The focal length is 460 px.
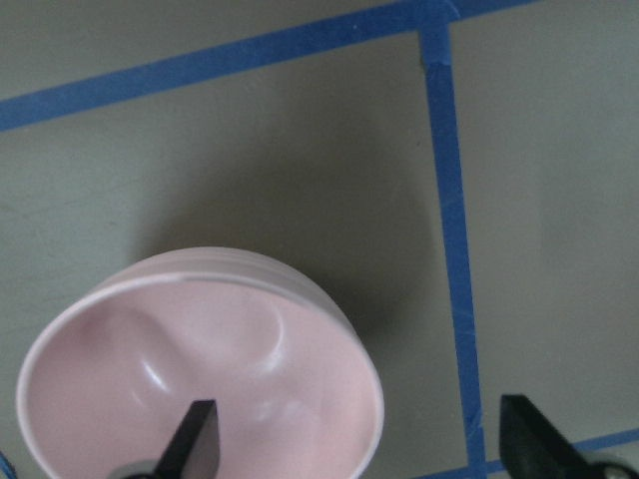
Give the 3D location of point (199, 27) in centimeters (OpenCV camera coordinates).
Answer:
(-4.0, -7.1, 15.3)

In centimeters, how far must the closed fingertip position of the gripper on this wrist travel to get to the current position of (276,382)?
5.9

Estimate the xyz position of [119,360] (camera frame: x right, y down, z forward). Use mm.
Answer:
(-82, 49, 189)

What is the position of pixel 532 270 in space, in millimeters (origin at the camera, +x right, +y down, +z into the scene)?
(92, 13, 201)

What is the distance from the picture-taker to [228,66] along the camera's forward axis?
15.9 cm

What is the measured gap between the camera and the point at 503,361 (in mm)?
222

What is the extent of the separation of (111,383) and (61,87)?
0.114m

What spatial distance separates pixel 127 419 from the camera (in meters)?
0.190

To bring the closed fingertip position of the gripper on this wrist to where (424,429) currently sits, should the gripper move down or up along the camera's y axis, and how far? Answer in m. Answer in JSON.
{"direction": "down", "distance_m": 0.039}

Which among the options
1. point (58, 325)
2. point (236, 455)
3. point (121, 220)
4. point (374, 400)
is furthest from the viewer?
point (236, 455)

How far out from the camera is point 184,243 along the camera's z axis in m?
0.186

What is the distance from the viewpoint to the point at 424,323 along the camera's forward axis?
20.9cm

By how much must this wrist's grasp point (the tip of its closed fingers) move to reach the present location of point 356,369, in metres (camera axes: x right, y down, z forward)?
(0.000, -0.013, 0.000)

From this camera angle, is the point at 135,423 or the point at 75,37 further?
the point at 135,423

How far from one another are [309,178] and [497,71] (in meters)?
0.078

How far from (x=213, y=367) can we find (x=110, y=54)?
13.3 cm

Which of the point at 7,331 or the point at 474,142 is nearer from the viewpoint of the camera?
the point at 474,142

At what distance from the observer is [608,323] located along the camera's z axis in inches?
8.52

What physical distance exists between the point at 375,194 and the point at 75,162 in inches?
4.43

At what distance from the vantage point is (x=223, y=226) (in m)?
0.183

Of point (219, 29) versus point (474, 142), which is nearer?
point (219, 29)

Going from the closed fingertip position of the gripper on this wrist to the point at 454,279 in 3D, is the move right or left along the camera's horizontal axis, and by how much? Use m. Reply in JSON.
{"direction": "right", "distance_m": 0.046}

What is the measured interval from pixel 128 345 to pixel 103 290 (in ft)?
0.217

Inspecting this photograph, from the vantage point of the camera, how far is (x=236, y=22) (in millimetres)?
153

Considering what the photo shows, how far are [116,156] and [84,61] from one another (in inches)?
1.29

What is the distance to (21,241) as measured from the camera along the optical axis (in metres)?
0.181

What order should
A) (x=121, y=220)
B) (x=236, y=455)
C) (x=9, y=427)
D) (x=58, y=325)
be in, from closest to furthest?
(x=58, y=325)
(x=121, y=220)
(x=236, y=455)
(x=9, y=427)
